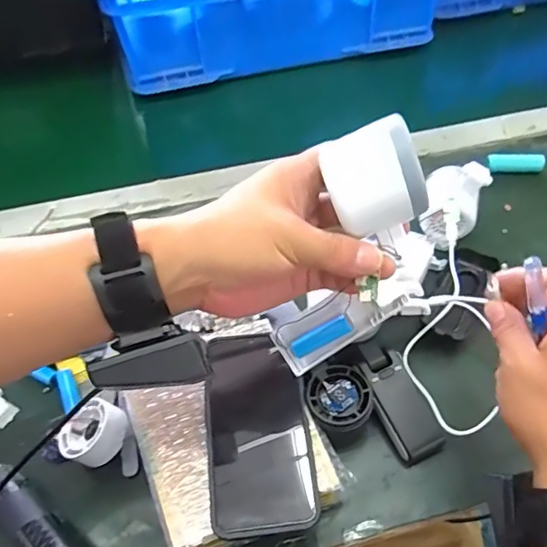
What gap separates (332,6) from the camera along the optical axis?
70.4cm

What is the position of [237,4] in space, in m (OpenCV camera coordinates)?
(-0.031, -0.283, 0.668)

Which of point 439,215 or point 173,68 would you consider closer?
point 439,215

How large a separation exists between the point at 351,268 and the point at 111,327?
0.488 feet

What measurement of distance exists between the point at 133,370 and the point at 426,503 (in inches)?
10.41

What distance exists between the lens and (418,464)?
1.356 feet

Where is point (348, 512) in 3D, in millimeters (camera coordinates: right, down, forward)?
(63, 203, 386)

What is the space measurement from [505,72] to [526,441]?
712 mm

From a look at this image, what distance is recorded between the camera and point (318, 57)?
75.5 cm

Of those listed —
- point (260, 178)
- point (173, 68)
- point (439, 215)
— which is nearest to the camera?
point (260, 178)

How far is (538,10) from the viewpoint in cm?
82.5

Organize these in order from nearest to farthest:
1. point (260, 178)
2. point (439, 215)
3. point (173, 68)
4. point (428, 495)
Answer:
point (260, 178), point (428, 495), point (439, 215), point (173, 68)

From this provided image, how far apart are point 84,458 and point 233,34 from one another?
525 mm

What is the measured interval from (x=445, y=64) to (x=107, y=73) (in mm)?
483

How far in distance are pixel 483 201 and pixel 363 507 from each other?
0.38 m

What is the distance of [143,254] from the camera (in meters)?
0.31

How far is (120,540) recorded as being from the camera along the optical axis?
38.6 cm

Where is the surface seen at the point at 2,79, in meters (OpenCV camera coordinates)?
(-0.341, -0.228, 0.782)

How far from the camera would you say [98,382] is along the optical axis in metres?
0.32

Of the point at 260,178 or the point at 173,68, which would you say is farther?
the point at 173,68

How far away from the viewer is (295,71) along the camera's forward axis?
76.7cm

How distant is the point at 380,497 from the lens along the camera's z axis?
0.39m
